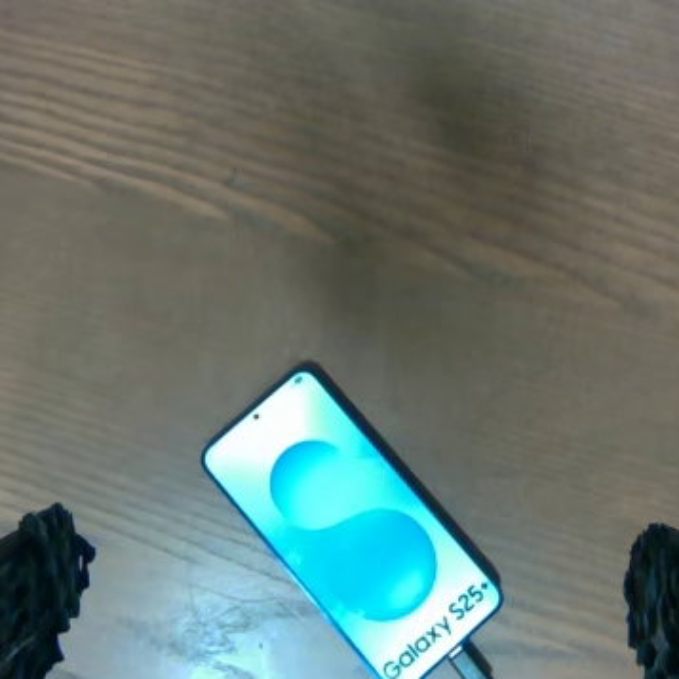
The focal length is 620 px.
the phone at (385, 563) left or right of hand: right
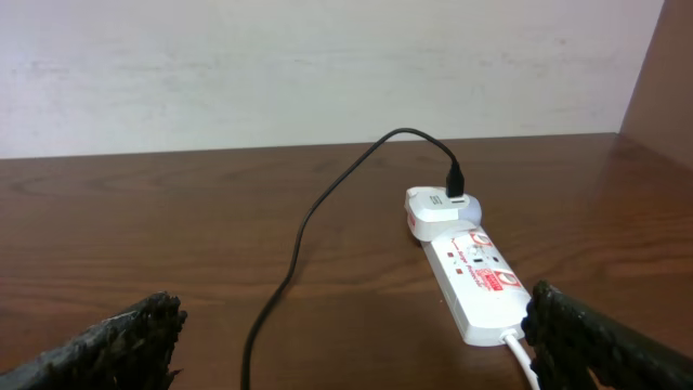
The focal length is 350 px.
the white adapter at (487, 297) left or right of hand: right
